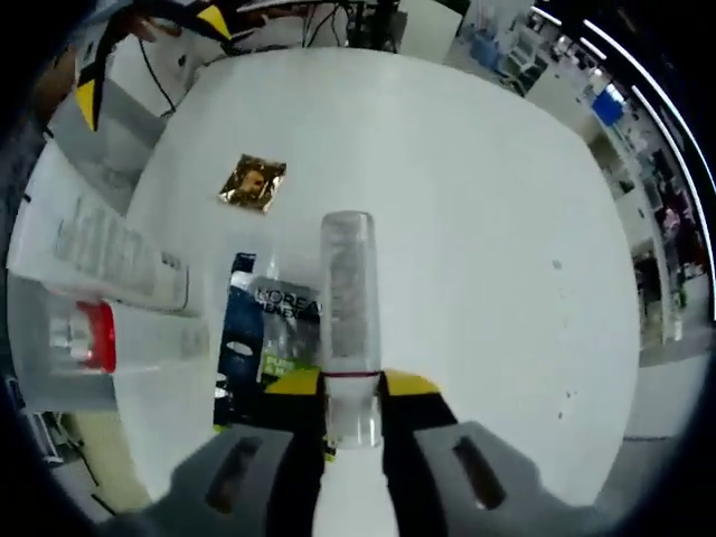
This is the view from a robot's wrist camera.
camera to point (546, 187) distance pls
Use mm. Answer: 289
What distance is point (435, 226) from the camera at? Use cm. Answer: 23.3
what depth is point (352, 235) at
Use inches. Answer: 4.6
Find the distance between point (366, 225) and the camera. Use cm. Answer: 12.1
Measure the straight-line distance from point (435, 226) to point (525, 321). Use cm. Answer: 15.7
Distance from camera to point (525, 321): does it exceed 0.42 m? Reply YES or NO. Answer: NO
